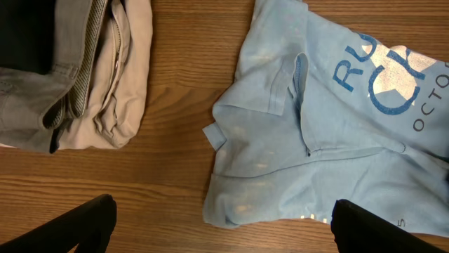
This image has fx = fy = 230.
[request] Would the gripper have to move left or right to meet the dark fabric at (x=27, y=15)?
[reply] left
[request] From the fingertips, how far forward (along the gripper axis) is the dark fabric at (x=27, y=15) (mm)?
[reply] 116 mm
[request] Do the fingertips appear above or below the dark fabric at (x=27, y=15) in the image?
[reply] below
